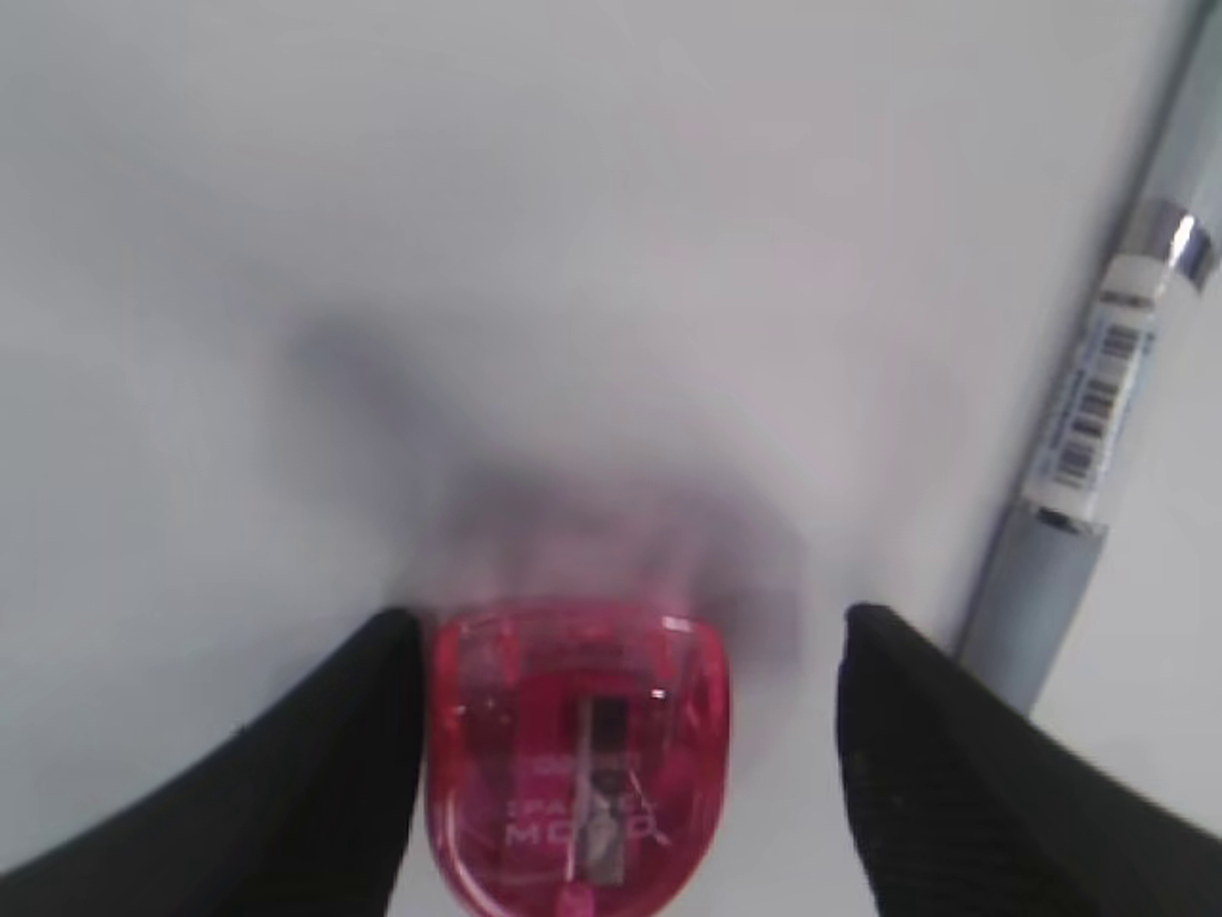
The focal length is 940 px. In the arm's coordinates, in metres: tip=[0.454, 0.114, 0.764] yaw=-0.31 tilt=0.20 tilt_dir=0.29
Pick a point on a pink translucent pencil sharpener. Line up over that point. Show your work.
Pink translucent pencil sharpener: pixel (577, 753)
Where the gripper would land: (629, 675)
Error right in the image ≈ -0.007 m
Error up in the image ≈ -0.004 m
Image right, in the arm's axes = (cos(yaw), sin(yaw)) = (cos(-0.31), sin(-0.31)) = (0.952, -0.305)
Image up, in the arm's axes = (-sin(yaw), cos(yaw)) = (0.305, 0.952)
Move = error right × image right + error up × image up = -0.007 × (0.952, -0.305) + (-0.004) × (0.305, 0.952) = (-0.008, -0.002) m
New position = tip + move = (0.454, 0.114) + (-0.008, -0.002) = (0.446, 0.112) m
Distance to move = √((-0.008)² + (-0.002)²) = 0.008 m
Lined up to begin with (within 0.02 m)? 0.008 < 0.02, so yes
